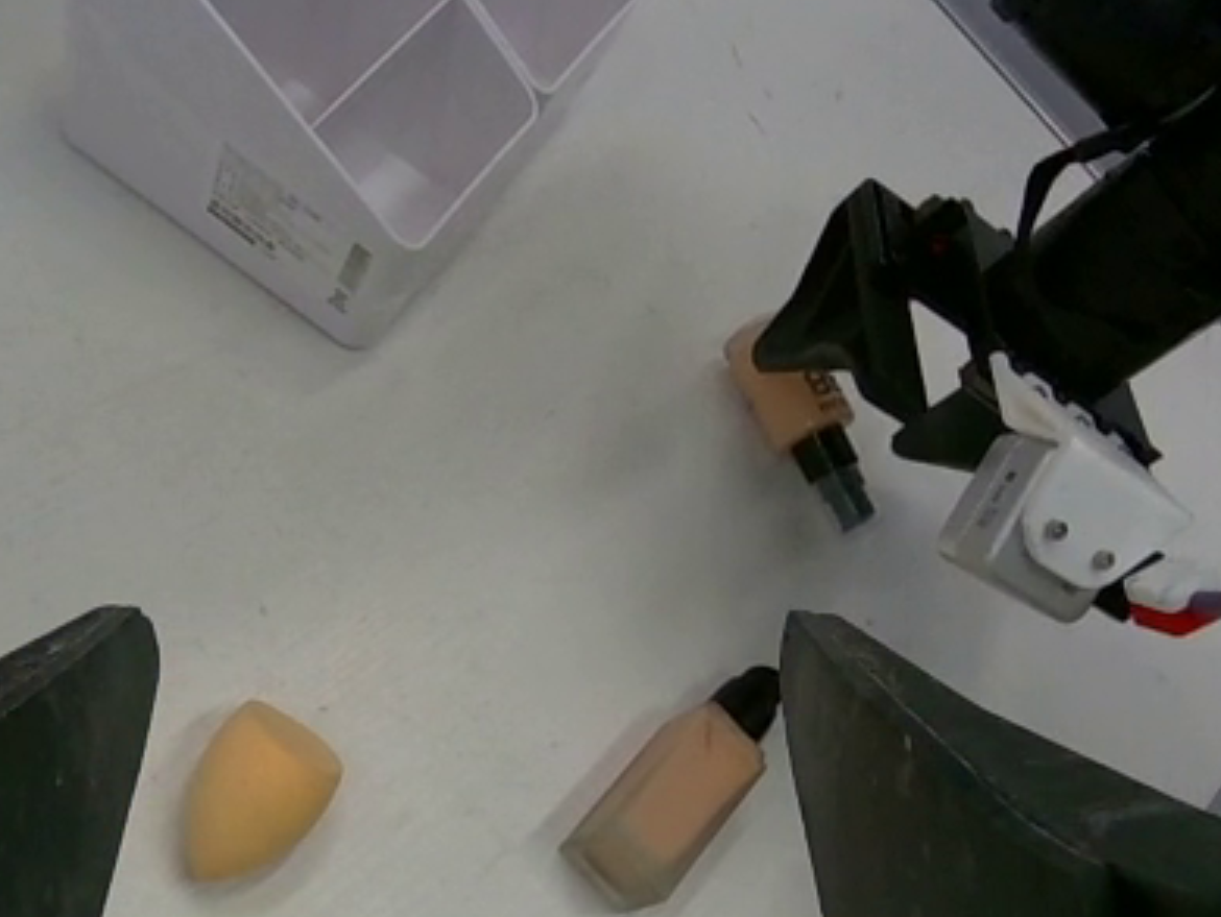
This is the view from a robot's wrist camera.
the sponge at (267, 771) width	3.7cm.
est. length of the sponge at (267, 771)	5.4cm.
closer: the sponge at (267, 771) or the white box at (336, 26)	The sponge.
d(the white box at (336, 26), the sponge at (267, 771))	28.3cm.
